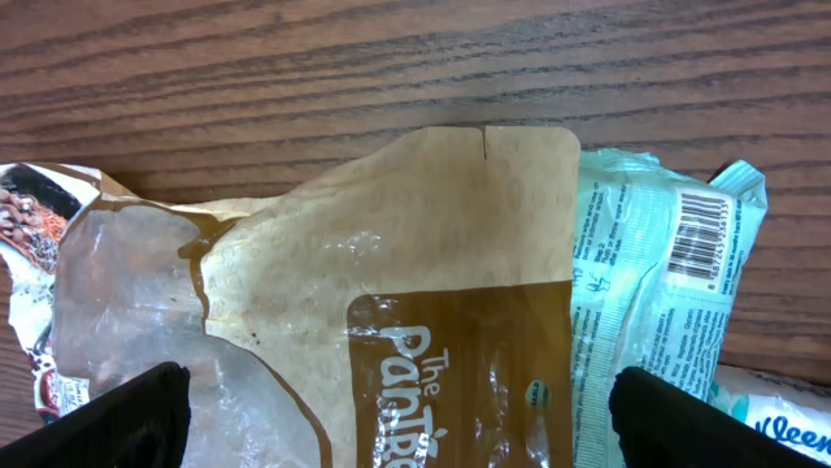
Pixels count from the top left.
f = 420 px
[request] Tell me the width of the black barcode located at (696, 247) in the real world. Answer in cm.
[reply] 1.3
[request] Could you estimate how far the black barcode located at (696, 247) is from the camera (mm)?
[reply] 120
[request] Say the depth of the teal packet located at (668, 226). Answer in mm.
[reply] 121
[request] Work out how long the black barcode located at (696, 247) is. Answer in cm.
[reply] 2.3
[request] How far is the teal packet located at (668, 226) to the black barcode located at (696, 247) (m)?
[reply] 0.010
